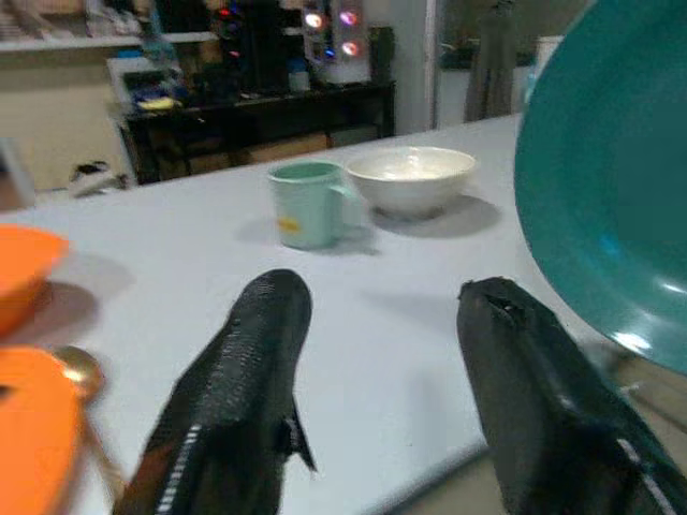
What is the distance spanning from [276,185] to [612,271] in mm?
306

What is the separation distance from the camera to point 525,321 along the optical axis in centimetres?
7.4

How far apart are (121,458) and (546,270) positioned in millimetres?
261

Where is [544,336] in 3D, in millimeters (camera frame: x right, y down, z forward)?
(32, 13, 70)

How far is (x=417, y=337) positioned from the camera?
314 millimetres

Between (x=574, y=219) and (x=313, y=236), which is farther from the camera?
(x=313, y=236)

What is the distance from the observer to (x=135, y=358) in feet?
1.039

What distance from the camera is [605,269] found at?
0.257m

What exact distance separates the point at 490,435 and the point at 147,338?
31.9 centimetres

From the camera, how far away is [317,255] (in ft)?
1.479

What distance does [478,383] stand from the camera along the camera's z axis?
3.36 inches

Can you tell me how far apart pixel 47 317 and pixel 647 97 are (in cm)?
46.1

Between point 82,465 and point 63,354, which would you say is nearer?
point 82,465

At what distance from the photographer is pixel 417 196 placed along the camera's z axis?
47.9cm

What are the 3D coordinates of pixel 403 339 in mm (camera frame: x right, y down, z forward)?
(40, 58, 314)

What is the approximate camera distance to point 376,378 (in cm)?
28.2

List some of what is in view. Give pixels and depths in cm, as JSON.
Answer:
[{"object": "green mug", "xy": [308, 201], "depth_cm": 44.1}]

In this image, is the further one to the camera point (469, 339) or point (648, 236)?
point (648, 236)
